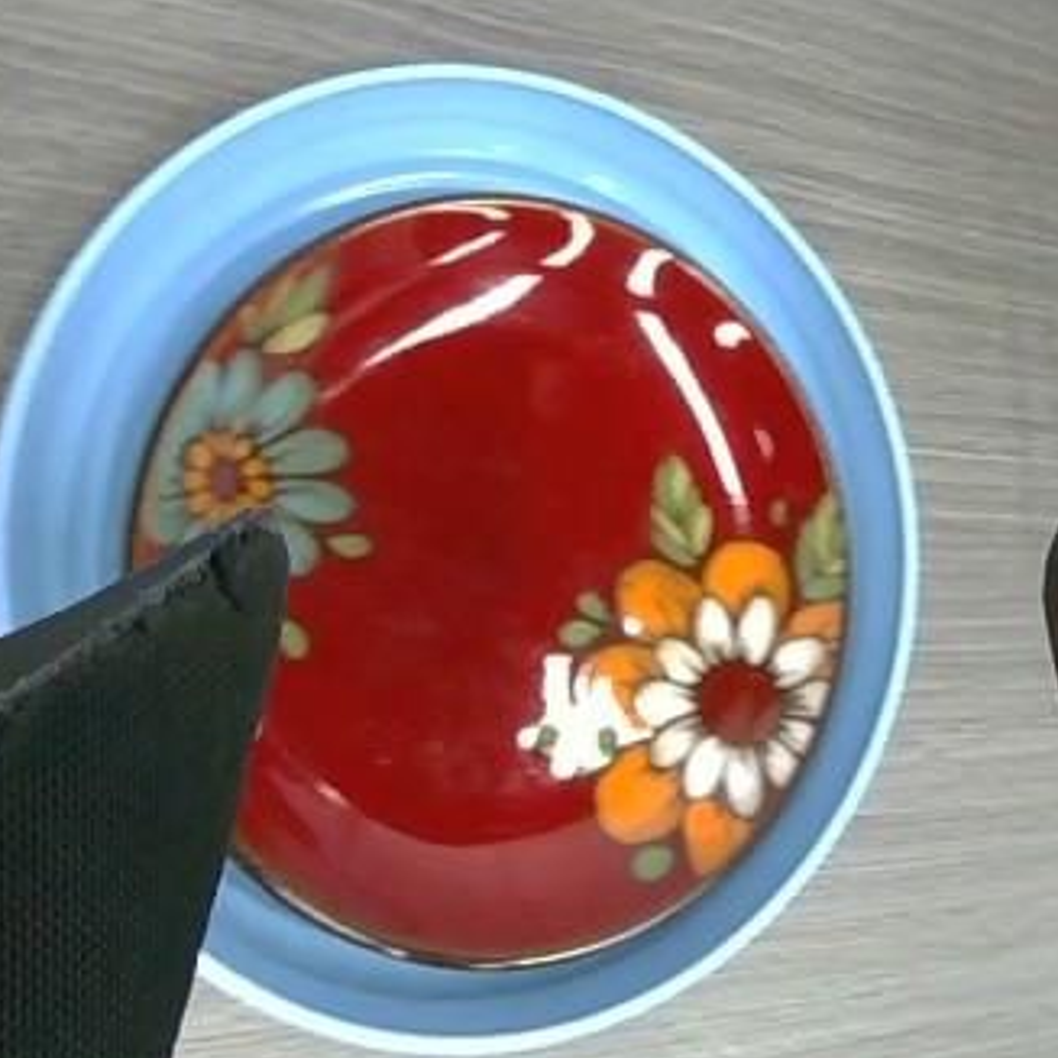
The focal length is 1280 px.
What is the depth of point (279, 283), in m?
0.25
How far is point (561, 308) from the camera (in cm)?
27.8
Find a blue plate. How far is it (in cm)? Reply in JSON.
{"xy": [72, 444], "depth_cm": 23.1}
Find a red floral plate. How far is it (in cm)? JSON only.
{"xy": [512, 541], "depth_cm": 27.2}
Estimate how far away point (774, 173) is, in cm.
34.2
